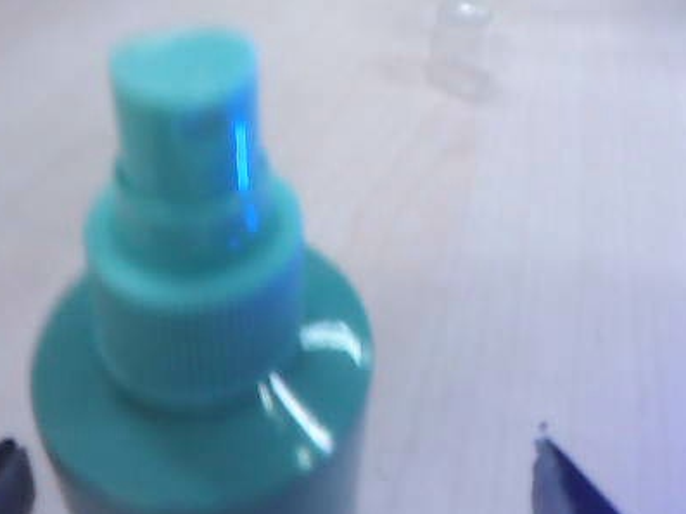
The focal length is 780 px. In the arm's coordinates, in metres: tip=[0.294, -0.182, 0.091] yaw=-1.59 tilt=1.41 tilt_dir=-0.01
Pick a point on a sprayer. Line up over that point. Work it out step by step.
Sprayer: at (199, 374)
Going straight down, the gripper lands at: (274, 465)
Gap right in the image ≈ -0.007 m
Gap up in the image ≈ 0.003 m
Image right, in the arm's axes = (cos(yaw), sin(yaw)) = (cos(-1.59), sin(-1.59)) = (-0.019, -1.000)
Image up, in the arm's axes = (-sin(yaw), cos(yaw)) = (1.000, -0.019)
Move = gap right * image right + gap up * image up = -0.007 * (-0.019, -1.000) + 0.003 * (1.000, -0.019) = (0.003, 0.007) m
Target = tip + move = (0.294, -0.182) + (0.003, 0.007) = (0.297, -0.175) m
Length of the move = sqrt(0.003^2 + 0.007^2) = 0.008 m
Already lined up (within 0.02 m)? 0.008 < 0.02, so yes
